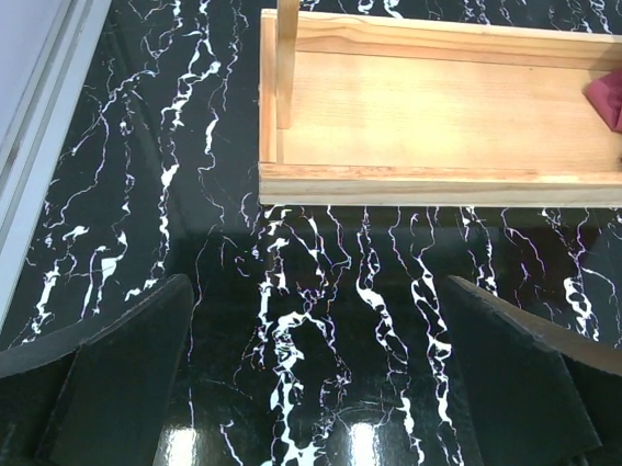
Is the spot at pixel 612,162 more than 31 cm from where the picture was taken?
yes
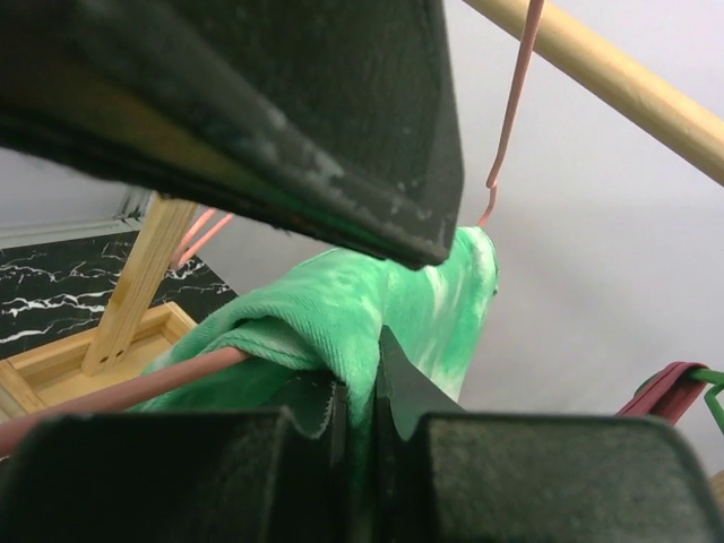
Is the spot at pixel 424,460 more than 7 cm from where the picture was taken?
no
